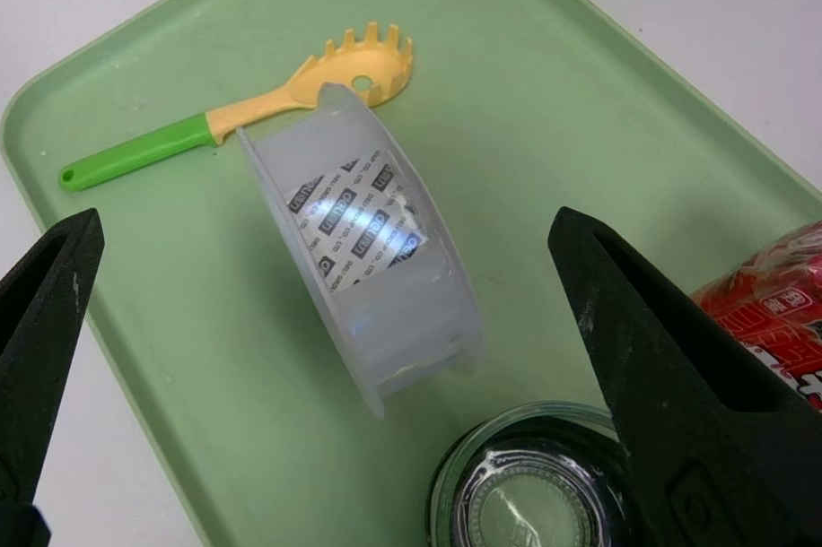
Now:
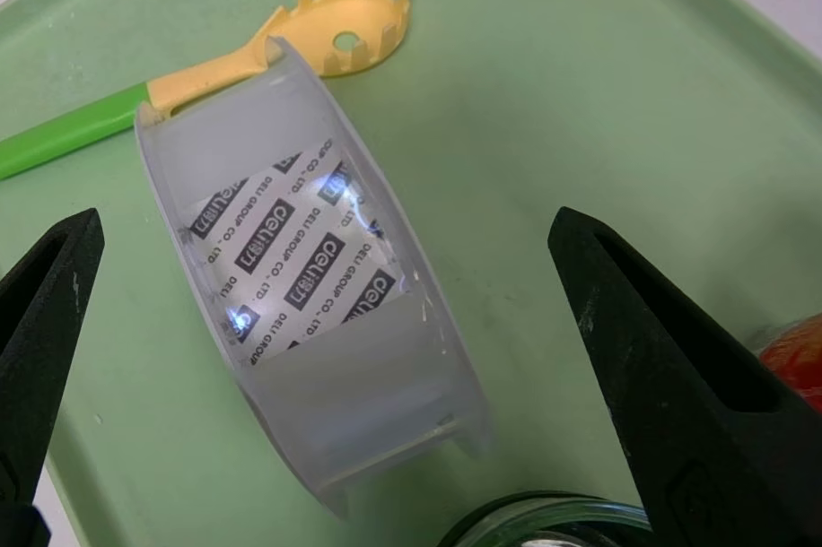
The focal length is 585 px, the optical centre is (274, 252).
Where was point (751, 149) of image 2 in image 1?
[670, 167]
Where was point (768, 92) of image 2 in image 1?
[682, 126]
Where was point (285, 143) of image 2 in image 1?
[346, 152]
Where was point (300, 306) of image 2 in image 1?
[361, 256]
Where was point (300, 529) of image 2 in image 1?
[335, 457]
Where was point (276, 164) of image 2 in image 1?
[343, 166]
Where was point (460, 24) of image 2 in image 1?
[451, 71]
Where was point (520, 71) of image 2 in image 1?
[498, 107]
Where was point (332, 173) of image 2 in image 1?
[380, 172]
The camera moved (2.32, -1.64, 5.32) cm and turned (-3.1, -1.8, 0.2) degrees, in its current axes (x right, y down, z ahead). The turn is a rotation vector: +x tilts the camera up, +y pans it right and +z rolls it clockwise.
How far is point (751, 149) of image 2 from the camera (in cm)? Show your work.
In image 1: (670, 167)
Lens distortion: small
Corrected for the turn = (670, 167) rotated by (3.1, 1.8, -0.2) degrees = (701, 131)
Disparity in x = 701 - 751 = -50 px
Pixels from centre = 701 - 274 = 427 px
Depth = (focal length * move right - pixels from centre * move ahead) / disparity = (585 * 2.32 - 427 * 5.32) / (-50) = (1357.2 - 2271.64) / (-50) = -914.44 / (-50) = 18.3 cm
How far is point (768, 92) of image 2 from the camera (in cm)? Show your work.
In image 1: (682, 126)
Lens distortion: small
Corrected for the turn = (682, 126) rotated by (3.1, 1.8, -0.2) degrees = (715, 88)
Disparity in x = 715 - 768 = -53 px
Pixels from centre = 715 - 274 = 441 px
Depth = (focal length * move right - pixels from centre * move ahead) / disparity = (585 * 2.32 - 441 * 5.32) / (-53) = (1357.2 - 2346.12) / (-53) = -988.92 / (-53) = 18.7 cm
